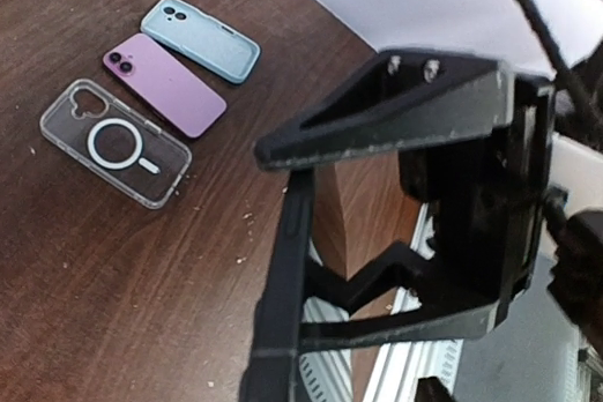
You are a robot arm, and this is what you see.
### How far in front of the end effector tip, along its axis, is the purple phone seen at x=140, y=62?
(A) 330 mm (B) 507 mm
A

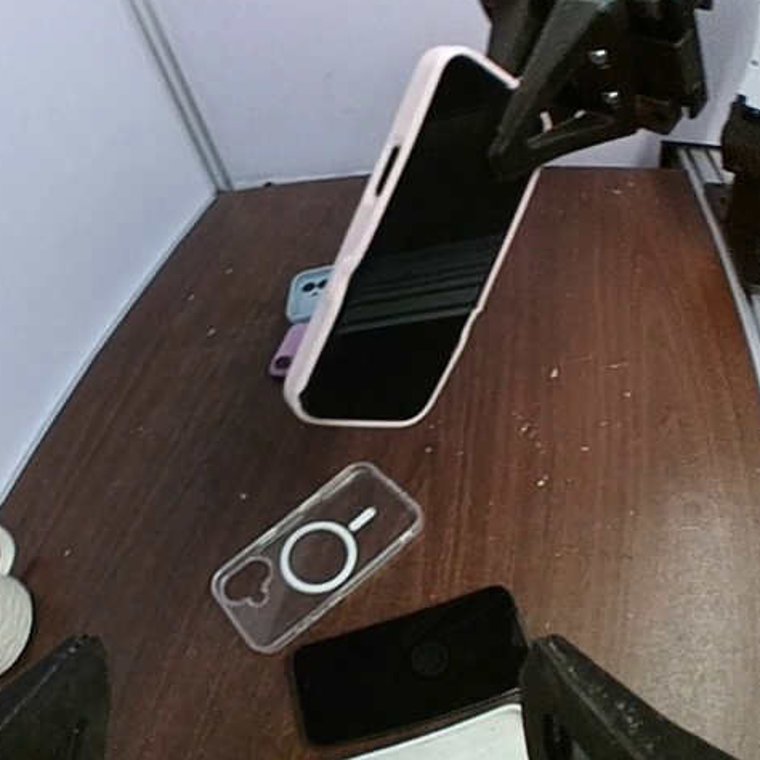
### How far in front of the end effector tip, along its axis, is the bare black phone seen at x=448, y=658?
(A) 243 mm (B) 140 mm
B

